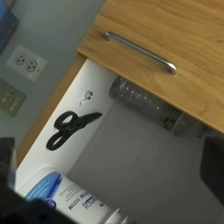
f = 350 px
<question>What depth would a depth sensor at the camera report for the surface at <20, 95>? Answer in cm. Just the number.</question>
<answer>91.9</answer>
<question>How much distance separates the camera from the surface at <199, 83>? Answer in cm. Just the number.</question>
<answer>46.2</answer>
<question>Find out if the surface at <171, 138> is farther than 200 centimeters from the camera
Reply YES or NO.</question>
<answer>NO</answer>
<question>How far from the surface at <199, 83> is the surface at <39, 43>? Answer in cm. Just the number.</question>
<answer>58.2</answer>
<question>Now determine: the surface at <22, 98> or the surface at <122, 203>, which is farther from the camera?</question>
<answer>surface at <22, 98></answer>
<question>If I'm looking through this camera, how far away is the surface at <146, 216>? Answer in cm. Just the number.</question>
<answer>76.7</answer>
